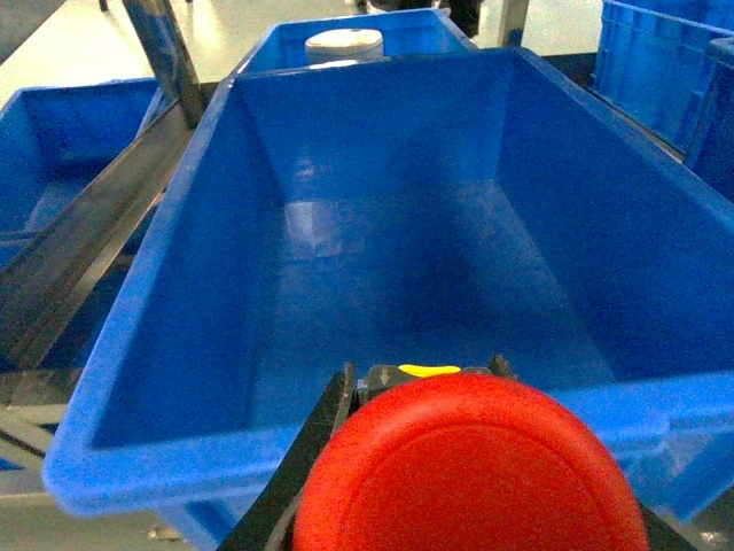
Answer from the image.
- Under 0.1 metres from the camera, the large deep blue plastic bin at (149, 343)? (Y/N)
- N
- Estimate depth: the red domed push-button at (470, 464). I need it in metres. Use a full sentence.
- From the lens, the red domed push-button at (470, 464) is about 0.058 metres away.
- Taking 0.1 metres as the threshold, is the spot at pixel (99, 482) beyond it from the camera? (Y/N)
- Y
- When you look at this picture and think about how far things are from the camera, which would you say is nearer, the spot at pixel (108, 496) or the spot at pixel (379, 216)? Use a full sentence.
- The nearer to the camera, of the spot at pixel (108, 496) and the spot at pixel (379, 216), is the spot at pixel (108, 496).
